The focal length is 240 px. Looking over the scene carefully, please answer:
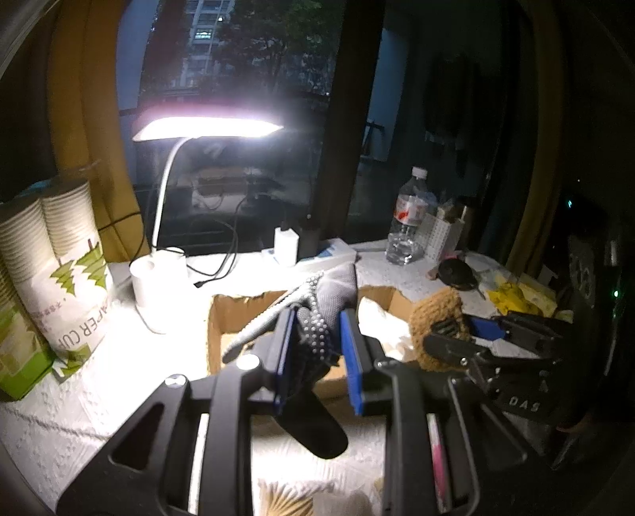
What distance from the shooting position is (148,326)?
0.270m

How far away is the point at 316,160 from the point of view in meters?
0.549

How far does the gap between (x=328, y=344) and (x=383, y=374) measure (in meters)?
0.044

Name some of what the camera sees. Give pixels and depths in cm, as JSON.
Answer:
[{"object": "grey dotted knit glove", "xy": [317, 317], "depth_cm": 12.2}]

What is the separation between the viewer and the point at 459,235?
1.854 ft

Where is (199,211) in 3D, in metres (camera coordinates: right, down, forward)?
(-0.238, -0.091, 0.453)

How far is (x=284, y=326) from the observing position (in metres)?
0.104

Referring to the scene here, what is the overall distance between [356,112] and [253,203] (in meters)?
0.313

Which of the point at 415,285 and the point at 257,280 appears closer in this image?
the point at 257,280

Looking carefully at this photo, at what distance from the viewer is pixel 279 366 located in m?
0.079

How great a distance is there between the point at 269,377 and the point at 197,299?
0.310m

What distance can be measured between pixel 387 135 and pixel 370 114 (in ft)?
0.276

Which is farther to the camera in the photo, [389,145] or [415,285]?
[389,145]

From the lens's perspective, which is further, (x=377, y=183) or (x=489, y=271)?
(x=377, y=183)

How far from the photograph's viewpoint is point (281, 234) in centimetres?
42.3

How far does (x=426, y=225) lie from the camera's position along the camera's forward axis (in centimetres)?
57.1

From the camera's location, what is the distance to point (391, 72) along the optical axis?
1.626 feet

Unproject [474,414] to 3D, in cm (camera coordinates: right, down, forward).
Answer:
(4.9, 5.0, 5.1)
